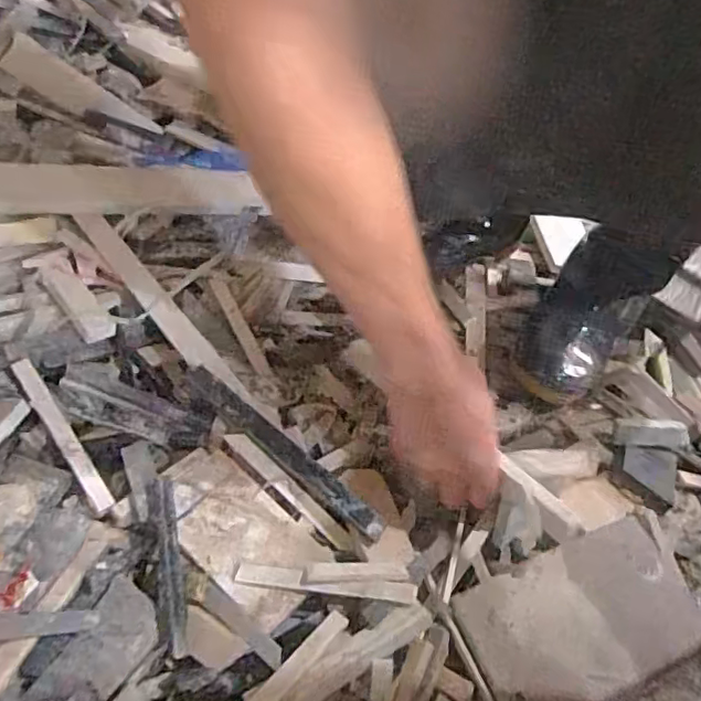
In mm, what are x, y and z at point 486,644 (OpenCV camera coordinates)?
(99, 211, 435)

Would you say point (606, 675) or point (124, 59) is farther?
point (124, 59)

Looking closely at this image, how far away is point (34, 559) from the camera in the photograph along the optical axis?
0.43 metres

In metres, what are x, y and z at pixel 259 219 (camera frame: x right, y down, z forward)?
(-0.098, -0.145, 0.690)

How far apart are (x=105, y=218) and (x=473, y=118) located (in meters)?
0.36

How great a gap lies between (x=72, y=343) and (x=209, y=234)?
0.563 ft

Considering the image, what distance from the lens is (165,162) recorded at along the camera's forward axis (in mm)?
638

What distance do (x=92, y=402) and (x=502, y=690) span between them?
385 mm

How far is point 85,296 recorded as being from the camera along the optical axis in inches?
22.44

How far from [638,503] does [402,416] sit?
0.27 metres

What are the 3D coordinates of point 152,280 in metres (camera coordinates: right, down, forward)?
(-0.180, -0.064, 0.579)

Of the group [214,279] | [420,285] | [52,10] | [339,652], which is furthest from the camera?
[52,10]

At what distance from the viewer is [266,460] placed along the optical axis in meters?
0.50

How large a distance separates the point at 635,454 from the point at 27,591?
0.55m

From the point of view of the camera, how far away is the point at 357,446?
54.0 centimetres

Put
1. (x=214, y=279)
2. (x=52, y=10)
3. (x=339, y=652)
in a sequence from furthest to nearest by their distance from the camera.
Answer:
1. (x=52, y=10)
2. (x=214, y=279)
3. (x=339, y=652)

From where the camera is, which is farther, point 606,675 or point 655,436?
point 655,436

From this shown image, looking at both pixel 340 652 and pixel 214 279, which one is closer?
pixel 340 652

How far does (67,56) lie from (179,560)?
582 mm

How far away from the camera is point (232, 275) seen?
2.045 ft

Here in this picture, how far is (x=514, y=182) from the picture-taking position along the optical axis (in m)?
0.55

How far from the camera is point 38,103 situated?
669 millimetres

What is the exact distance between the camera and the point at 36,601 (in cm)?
42.3
